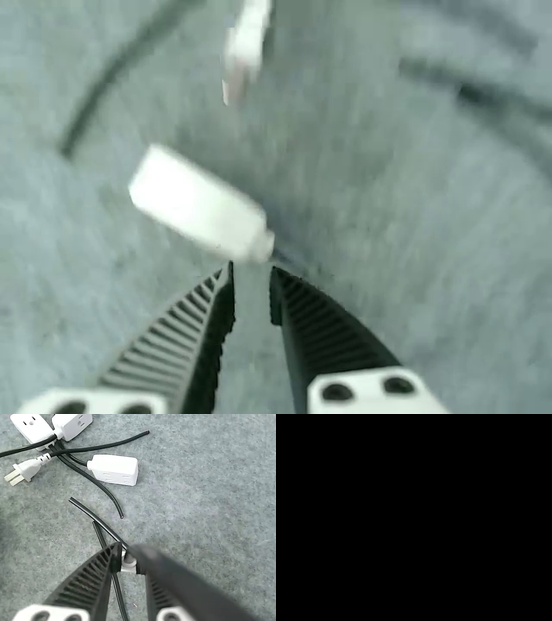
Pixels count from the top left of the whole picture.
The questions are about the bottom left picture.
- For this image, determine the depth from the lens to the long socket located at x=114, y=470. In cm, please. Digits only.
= 21.3
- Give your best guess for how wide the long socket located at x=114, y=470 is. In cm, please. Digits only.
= 3.3
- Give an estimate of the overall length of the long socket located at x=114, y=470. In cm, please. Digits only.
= 5.8
